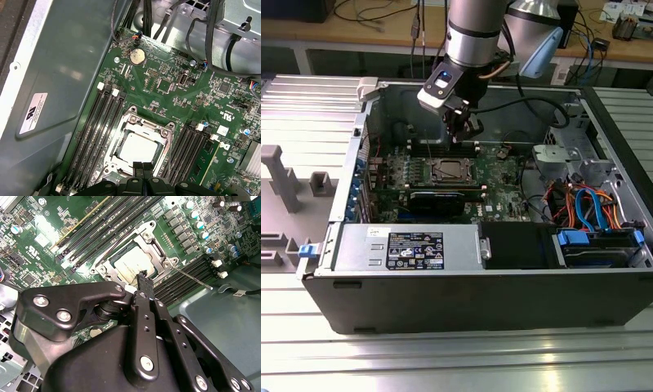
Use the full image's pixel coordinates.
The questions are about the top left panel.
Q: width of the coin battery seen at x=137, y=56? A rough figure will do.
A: 2 cm
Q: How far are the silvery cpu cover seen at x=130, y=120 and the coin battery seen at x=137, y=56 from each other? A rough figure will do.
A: 8 cm
